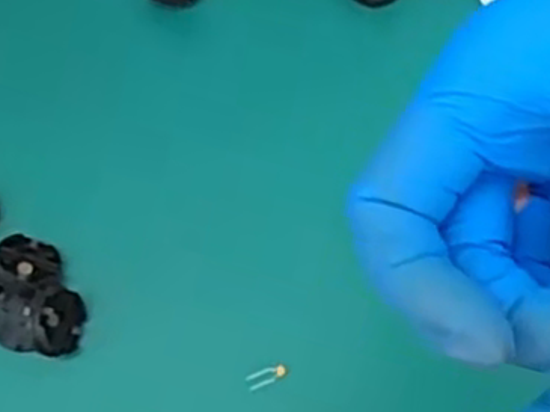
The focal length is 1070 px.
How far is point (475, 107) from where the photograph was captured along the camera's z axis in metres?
0.212

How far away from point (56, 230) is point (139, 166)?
53 mm

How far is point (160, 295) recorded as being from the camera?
0.532m

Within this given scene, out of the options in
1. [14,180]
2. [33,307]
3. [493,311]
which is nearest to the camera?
[493,311]

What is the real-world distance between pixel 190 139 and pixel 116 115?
0.040m

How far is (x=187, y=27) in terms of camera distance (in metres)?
0.570

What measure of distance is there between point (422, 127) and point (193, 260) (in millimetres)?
335

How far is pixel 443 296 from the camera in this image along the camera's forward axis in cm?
20.7

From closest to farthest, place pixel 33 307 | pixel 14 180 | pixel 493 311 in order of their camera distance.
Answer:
pixel 493 311 < pixel 33 307 < pixel 14 180

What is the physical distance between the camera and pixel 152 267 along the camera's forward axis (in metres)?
0.538

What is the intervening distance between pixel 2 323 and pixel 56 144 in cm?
10.0

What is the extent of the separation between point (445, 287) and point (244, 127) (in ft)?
1.178

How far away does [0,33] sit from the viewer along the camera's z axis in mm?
565

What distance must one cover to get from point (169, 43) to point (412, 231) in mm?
376

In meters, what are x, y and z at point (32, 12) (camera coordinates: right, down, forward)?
(-0.127, -0.101, 0.571)

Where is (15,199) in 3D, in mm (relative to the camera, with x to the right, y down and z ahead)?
(-128, -3, 534)

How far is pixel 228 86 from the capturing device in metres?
0.563

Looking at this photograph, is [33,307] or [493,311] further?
[33,307]

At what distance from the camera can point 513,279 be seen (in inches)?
8.63

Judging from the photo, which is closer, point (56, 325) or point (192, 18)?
point (56, 325)

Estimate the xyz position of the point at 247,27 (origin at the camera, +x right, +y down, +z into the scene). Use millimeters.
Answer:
(-14, -94, 569)

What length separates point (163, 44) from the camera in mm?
568
